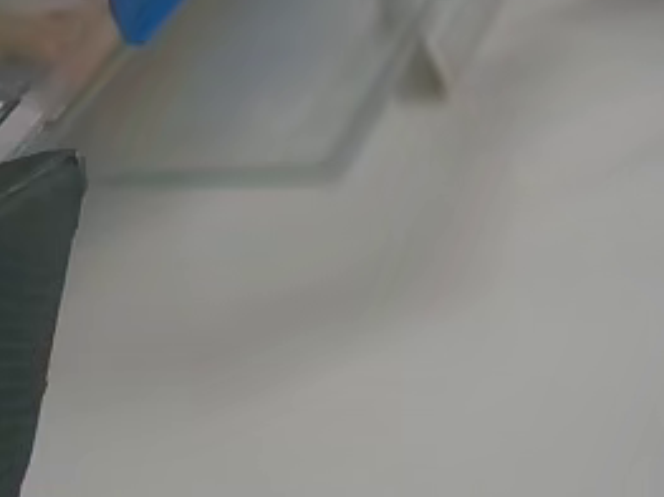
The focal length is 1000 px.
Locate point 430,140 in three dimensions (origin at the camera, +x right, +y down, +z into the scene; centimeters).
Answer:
(3.5, -3.8, 34.8)

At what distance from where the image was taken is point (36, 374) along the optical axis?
9.0 centimetres

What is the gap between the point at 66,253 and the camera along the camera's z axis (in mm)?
98

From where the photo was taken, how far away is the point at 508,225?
13.03 inches

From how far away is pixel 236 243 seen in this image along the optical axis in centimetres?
32.8

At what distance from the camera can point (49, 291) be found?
9.2 centimetres

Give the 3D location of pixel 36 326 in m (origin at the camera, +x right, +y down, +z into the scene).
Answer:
(-0.026, 0.007, 0.089)

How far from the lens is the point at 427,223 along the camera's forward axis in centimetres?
33.3

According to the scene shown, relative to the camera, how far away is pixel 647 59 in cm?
36.3

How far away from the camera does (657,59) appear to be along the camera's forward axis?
363 mm

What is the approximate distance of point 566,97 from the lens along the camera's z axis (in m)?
0.356

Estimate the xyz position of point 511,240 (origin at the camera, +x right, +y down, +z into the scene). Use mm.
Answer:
(59, -3, 328)
